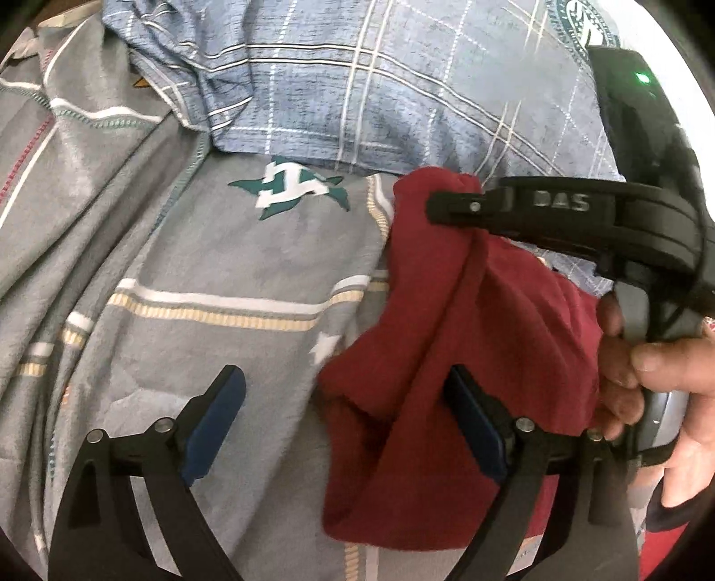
What depth does the camera see the spot at pixel (363,198) at?
Depth: 19.8 centimeters.
I want to know how far the spot at pixel (574,279) is from the camera.
Approximately 31.2 centimeters.
Where along the depth axis is the spot at pixel (257,325), counting from the camera?
The camera is 13.2 centimeters from the spot at pixel (257,325).
Guess how far the spot at pixel (301,469) is from the lens.
Around 9.8 centimeters.
What is the depth value of the spot at pixel (226,265)?
14.8 centimeters or so.
Check whether the distance from the camera to the spot at pixel (482,202) is below 5 centimeters.
No
For this image, determine the depth of the spot at pixel (233,372).
The spot at pixel (233,372) sits about 10.0 centimeters away.
